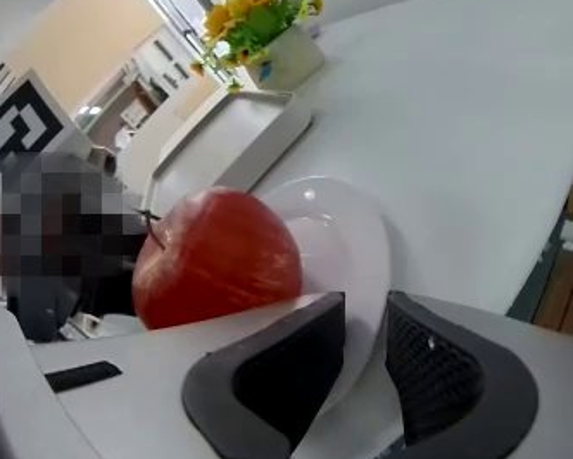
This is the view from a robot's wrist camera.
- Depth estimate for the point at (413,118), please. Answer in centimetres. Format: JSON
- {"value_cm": 16.2}
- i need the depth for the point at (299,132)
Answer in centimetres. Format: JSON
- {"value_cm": 24.8}
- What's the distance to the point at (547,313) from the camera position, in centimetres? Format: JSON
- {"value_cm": 53.2}
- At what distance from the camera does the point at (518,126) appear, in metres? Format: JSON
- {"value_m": 0.099}
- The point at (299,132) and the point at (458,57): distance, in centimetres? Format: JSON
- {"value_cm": 16.8}
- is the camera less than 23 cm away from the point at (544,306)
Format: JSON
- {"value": false}
